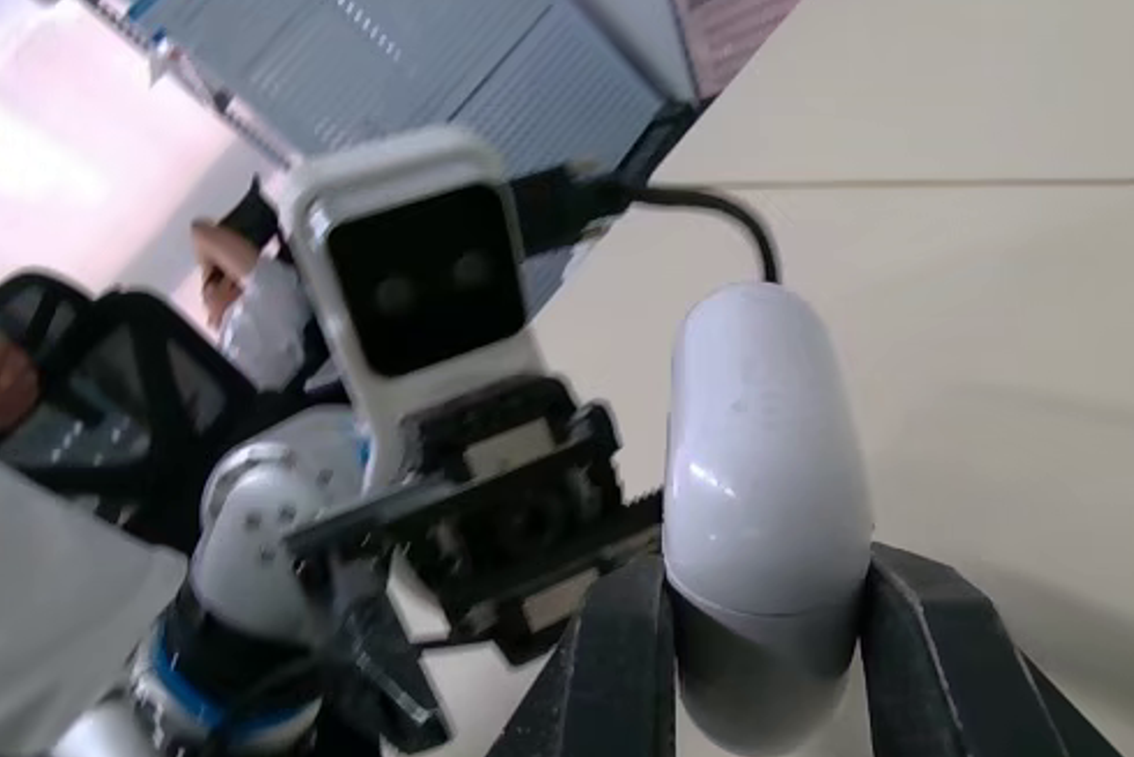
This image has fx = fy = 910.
Measured side to side, is the case larger than 5 centimeters? no
